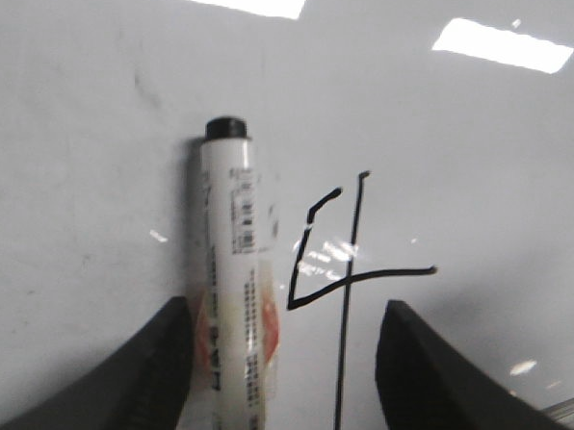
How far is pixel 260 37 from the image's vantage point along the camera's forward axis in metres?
0.167

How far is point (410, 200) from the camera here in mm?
213

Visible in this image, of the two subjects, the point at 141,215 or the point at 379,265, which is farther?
the point at 379,265

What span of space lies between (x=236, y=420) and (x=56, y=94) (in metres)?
0.107

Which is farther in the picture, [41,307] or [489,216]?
[489,216]

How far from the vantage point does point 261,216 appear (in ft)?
0.571

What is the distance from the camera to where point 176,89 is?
0.503ft

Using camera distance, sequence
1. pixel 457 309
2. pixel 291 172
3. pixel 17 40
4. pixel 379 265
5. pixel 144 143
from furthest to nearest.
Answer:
pixel 457 309
pixel 379 265
pixel 291 172
pixel 144 143
pixel 17 40

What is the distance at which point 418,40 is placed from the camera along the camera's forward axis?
0.206 metres

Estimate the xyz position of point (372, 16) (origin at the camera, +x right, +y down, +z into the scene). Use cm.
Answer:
(3.5, -8.1, 19.1)

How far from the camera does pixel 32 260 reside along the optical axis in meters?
0.137

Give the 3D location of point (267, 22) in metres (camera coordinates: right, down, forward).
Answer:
(-0.007, -0.069, 0.167)

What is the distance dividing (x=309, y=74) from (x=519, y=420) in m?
0.139

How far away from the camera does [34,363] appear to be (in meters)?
0.140

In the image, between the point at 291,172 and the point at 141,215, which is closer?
the point at 141,215

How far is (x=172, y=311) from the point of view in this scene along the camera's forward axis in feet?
0.335

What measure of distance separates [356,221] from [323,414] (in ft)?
0.258

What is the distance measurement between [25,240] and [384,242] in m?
0.136

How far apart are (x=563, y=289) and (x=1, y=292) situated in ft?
0.939

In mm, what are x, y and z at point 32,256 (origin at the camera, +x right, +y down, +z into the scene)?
(-72, 12, 137)

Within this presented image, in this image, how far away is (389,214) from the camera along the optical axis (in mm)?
207

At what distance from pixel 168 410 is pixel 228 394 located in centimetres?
5.2

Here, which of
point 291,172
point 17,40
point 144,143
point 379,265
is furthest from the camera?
point 379,265
